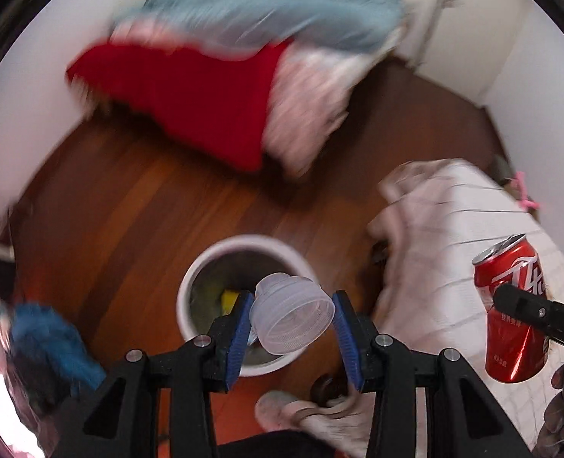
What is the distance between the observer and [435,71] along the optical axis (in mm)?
1527

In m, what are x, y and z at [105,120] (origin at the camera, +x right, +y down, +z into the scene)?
(-1.113, -0.688, 1.045)

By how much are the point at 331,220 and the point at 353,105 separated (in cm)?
79.4

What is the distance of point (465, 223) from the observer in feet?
0.973

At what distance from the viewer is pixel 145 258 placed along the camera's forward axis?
68.6 centimetres

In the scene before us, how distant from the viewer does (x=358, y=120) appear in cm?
107.6

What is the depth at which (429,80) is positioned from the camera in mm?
1608

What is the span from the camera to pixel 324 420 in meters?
0.263

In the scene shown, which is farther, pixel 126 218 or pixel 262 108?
pixel 126 218

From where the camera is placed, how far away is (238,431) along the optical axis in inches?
18.33

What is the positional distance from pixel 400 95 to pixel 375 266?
1.329 m

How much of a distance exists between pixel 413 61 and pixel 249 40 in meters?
2.190

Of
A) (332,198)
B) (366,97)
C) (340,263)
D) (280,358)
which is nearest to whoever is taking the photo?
(280,358)

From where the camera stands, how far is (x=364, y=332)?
0.072 m

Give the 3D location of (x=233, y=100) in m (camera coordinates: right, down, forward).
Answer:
(-0.139, -0.359, 0.573)

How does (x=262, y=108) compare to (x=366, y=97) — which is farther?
(x=366, y=97)

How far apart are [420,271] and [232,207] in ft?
2.051

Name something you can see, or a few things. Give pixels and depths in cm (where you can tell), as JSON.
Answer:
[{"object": "white round trash bin", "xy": [198, 274], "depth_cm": 41.6}, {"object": "white striped quilt", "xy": [462, 251], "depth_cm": 27.3}, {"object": "slipper", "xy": [290, 415], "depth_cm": 30.5}, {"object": "small clear plastic cup", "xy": [290, 316]}]
